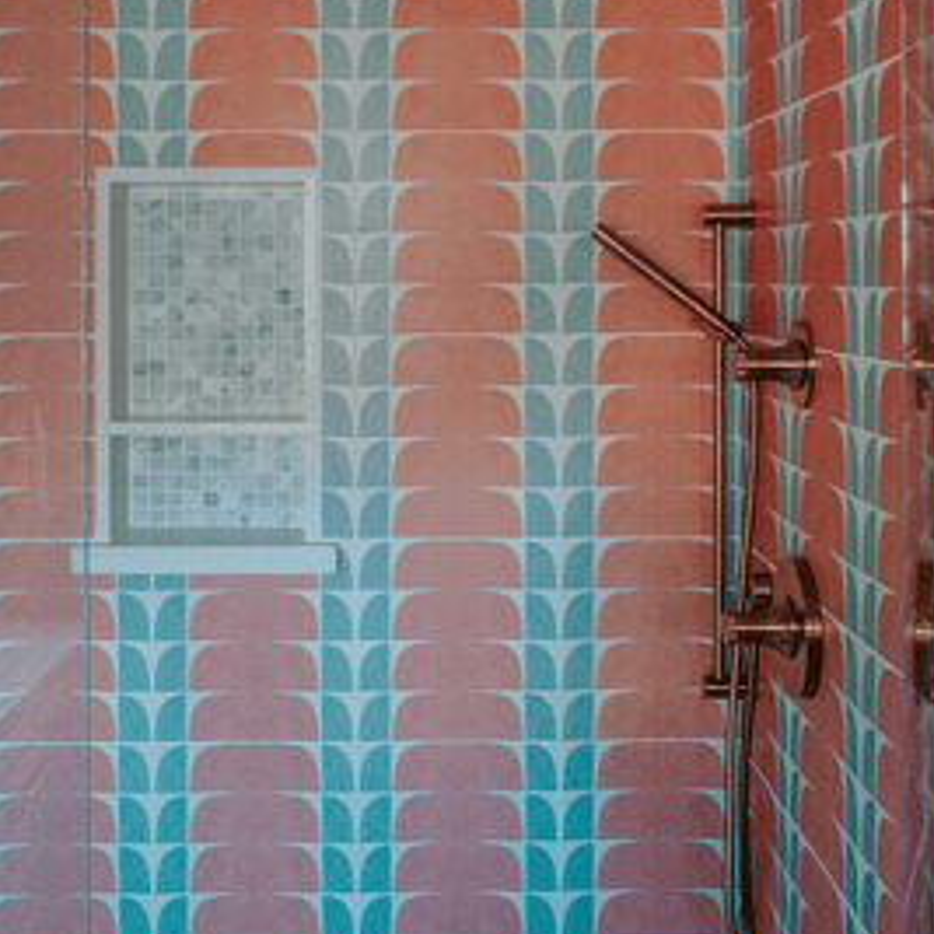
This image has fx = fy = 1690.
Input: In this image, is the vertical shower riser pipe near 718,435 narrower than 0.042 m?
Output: yes
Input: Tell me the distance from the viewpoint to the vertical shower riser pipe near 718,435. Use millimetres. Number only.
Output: 2296
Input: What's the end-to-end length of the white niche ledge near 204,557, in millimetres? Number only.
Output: 371
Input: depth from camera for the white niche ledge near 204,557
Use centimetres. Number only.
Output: 236.2
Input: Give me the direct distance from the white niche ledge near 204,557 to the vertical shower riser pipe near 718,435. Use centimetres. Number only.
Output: 72.8
